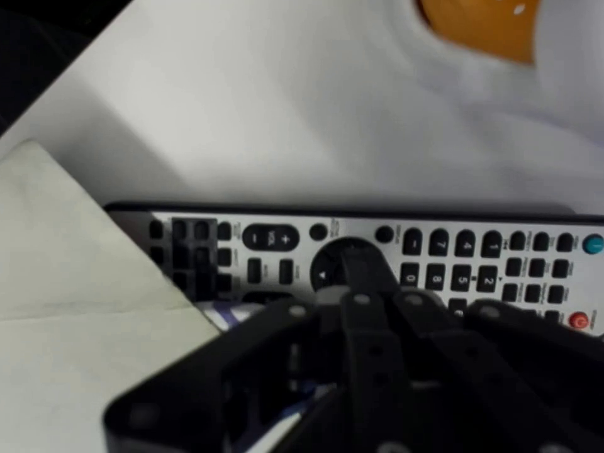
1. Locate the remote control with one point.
(303, 251)
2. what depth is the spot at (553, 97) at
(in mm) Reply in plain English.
Along the camera's viewing axis, the spot at (553, 97) is 186 millimetres out.
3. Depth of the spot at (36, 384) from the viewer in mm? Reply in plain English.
From the lens, the spot at (36, 384) is about 167 millimetres away.
